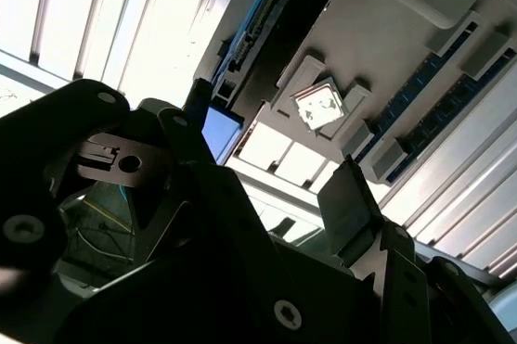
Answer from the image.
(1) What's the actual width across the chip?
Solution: About 3.7 centimetres
